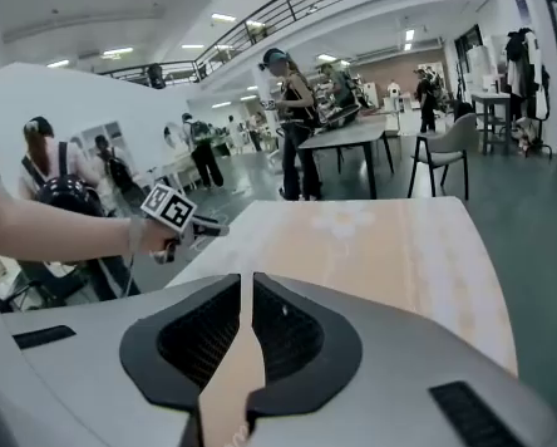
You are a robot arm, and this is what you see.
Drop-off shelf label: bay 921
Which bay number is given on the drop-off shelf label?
Bay 921
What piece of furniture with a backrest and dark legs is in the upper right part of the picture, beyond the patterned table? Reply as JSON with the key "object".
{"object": "chair"}
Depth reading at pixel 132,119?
Around 2.35 meters
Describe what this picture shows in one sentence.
A gripper's wide-angle camera looks over a pale patterned table in a large, busy workshop-like room, with several people around and an arm on the left holding a device with a black-and-white marker.
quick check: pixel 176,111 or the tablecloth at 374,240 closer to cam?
The tablecloth at 374,240
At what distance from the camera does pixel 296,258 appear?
Around 0.46 meters
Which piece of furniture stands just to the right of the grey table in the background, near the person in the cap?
A grey chair with dark legs
